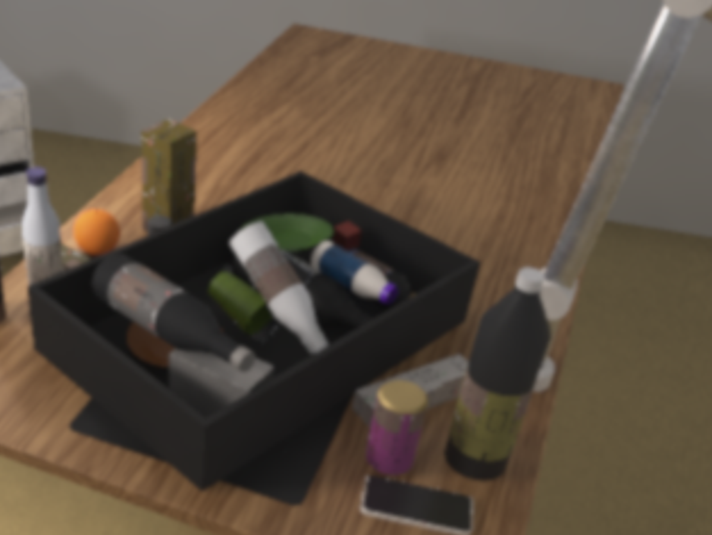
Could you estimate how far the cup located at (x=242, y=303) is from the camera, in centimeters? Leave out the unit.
140
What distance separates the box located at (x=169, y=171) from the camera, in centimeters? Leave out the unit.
160
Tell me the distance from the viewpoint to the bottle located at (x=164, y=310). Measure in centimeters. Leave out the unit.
125
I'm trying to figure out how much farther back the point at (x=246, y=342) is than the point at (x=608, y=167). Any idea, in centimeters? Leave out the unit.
20
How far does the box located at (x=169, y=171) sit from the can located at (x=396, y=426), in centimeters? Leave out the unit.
67
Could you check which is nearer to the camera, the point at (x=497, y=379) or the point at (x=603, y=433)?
point at (x=497, y=379)
